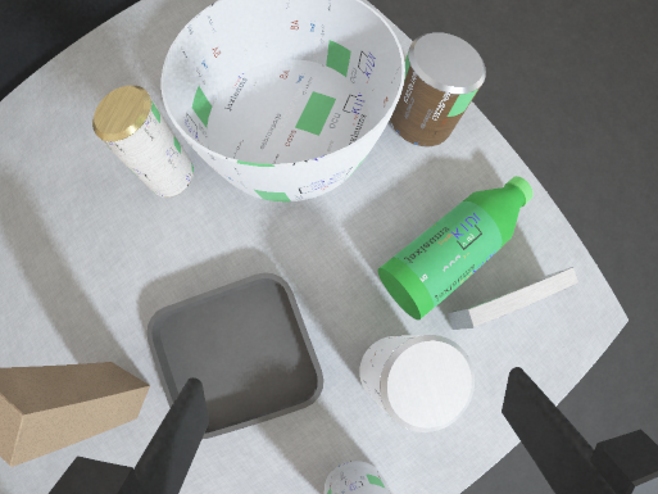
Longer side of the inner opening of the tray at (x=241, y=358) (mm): 133 mm
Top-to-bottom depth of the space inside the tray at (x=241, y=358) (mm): 22 mm
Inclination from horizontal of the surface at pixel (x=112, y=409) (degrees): 90 deg
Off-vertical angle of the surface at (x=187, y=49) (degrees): 4 deg
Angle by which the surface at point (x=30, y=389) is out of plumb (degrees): 0 deg
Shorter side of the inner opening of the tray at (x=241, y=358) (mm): 116 mm
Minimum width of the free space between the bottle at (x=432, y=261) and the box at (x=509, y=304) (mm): 17 mm
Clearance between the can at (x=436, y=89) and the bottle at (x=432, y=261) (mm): 69 mm
